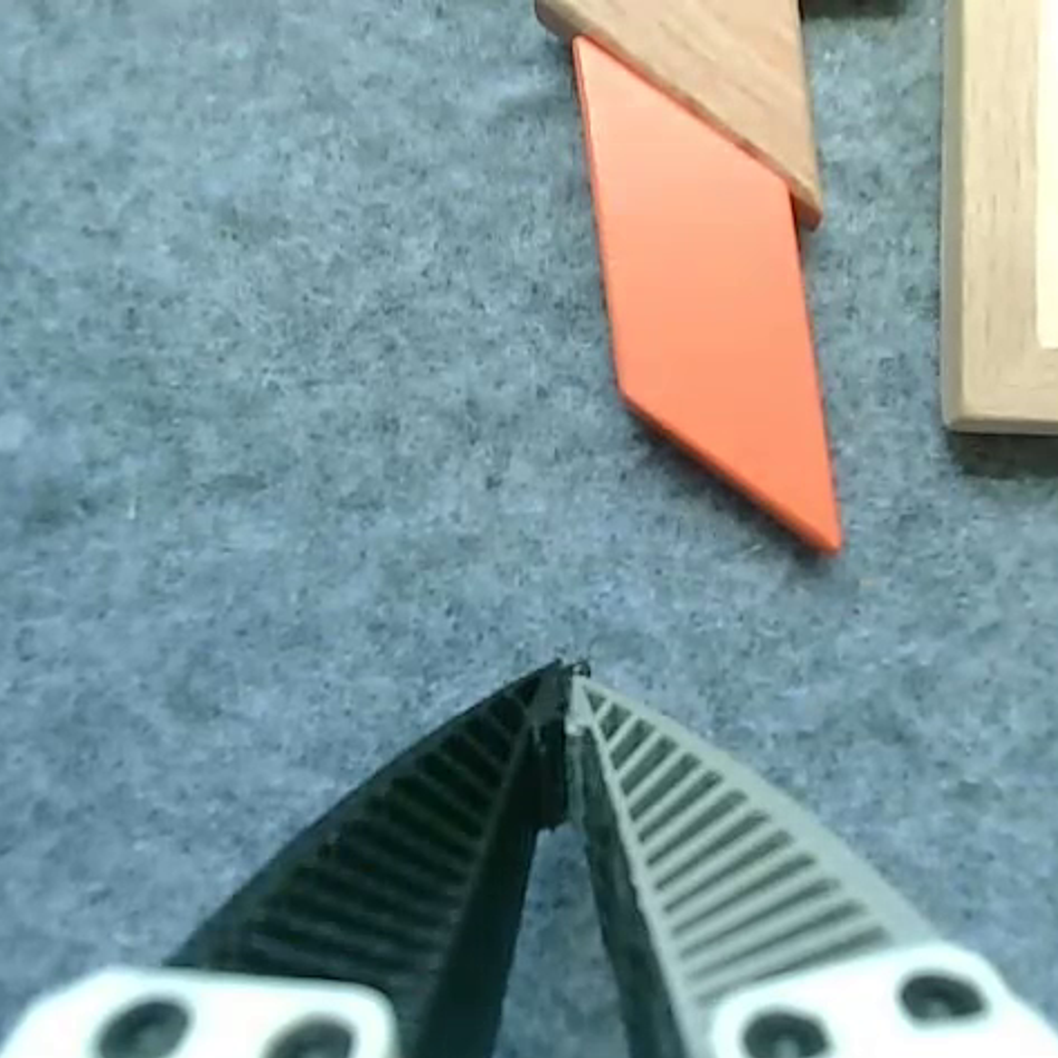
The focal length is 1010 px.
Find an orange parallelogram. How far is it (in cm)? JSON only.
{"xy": [707, 314], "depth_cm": 12.8}
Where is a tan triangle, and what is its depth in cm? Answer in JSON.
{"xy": [728, 57], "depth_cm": 13.1}
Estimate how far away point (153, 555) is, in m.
0.135
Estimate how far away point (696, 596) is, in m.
0.135
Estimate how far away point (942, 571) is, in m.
0.135
